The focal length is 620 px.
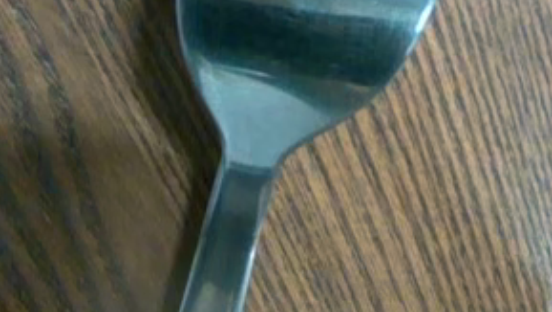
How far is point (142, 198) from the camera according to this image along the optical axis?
87mm

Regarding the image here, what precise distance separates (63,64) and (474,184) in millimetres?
59

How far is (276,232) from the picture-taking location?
91 millimetres

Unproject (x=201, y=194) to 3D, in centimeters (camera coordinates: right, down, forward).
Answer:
(-1.0, 0.5, 8.8)

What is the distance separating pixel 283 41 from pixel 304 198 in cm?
2.9

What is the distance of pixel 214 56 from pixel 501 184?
4.7 cm

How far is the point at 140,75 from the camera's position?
0.266 feet

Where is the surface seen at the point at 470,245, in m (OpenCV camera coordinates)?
(0.029, 0.013, 0.093)

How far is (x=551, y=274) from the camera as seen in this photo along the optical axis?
96 millimetres

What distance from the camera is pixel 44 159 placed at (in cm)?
8.5

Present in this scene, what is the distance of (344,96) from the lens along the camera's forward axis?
0.07m

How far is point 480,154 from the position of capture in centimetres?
8.8

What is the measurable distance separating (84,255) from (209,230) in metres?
0.02

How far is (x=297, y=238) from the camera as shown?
0.09 m

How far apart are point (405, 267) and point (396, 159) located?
0.70 inches

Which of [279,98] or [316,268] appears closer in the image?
[279,98]

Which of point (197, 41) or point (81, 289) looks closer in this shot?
point (197, 41)

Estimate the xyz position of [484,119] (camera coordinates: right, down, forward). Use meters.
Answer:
(0.029, -0.005, 0.086)

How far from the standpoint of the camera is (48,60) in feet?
0.26
